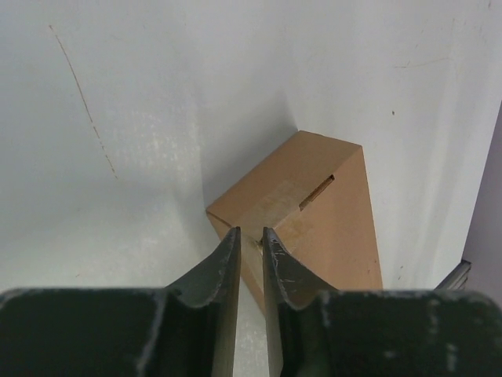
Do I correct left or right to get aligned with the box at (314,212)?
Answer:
right
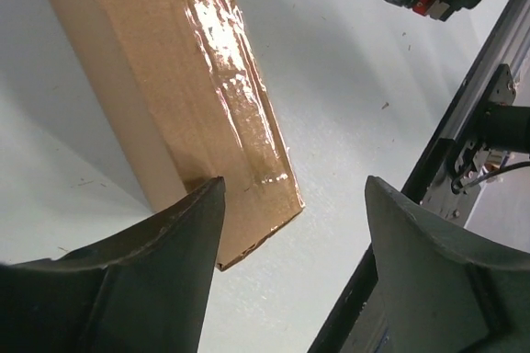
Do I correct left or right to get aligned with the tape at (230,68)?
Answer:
left
